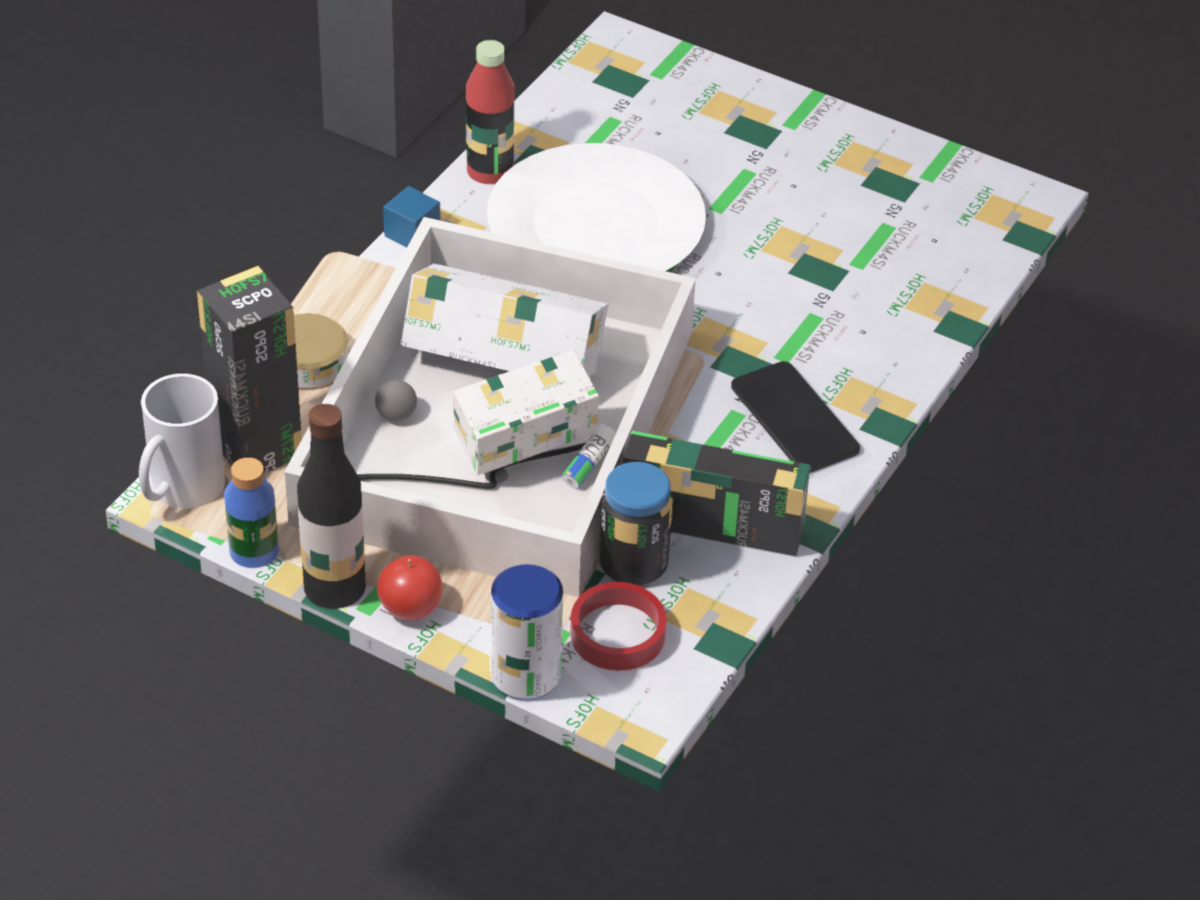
So how much further back is the spot at column 899, row 547 than the bottle at column 330, row 516, then, in m? Just the number. Answer: 1.24
So how much further back is the spot at column 1035, row 341 than the can at column 526, row 631, then, in m? Just the number. Answer: 1.59
So how much further back is the spot at column 960, row 514 than the box at column 252, row 367, then, in m? Just the number. Answer: 1.17
Depth reading at the spot at column 614, row 250, in m? Just the number. Answer: 3.13
Tell me how far into the scene the spot at column 273, row 447 sits, measured from the camera. (Unit: m) Just the number. Answer: 2.86
What is the depth value of the spot at column 694, row 444, in m? Just the number. Answer: 2.79
How far off is the spot at column 711, row 466 from whoever took this picture, in m? Just the number. Answer: 2.77
Any idea how far the box at column 252, row 367 is from the bottle at column 330, row 516, in m? Just the number. Answer: 0.20
